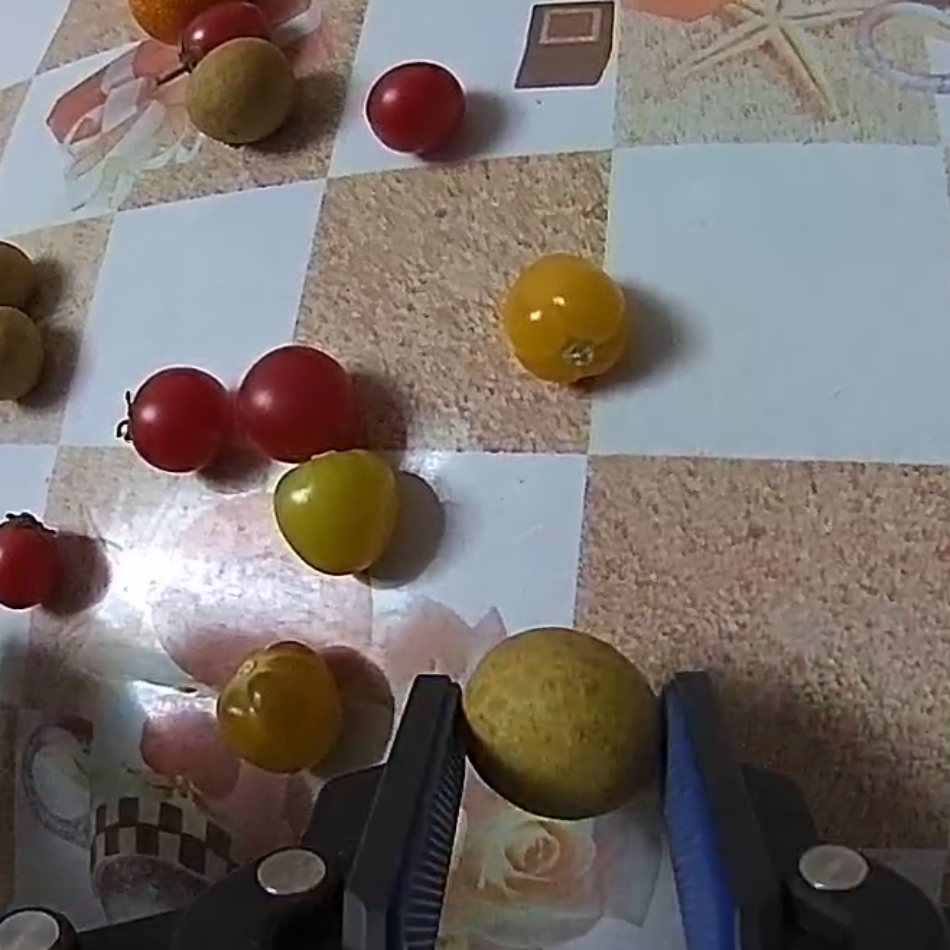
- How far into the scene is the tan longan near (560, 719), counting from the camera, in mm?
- 107 millimetres
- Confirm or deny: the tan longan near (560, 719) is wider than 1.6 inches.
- nope
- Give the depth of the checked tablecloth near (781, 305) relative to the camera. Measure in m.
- 0.153 metres
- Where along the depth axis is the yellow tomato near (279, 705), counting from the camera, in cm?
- 14.0 centimetres
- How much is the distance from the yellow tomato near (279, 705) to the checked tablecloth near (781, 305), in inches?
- 4.4 inches
